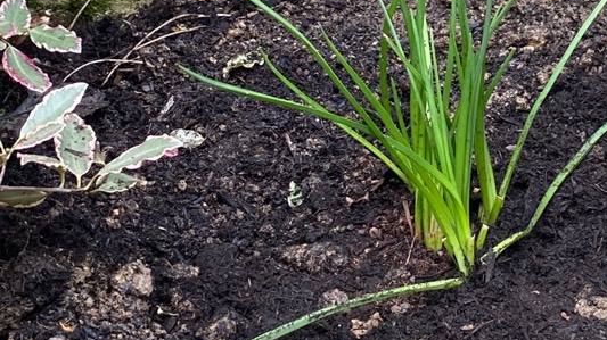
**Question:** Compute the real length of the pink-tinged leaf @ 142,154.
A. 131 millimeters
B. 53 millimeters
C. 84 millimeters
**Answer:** B. 53 millimeters

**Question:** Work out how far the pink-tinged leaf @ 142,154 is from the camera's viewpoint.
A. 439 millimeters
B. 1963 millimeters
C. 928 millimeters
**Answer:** C. 928 millimeters

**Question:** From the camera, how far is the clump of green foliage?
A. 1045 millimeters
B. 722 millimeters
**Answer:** A. 1045 millimeters

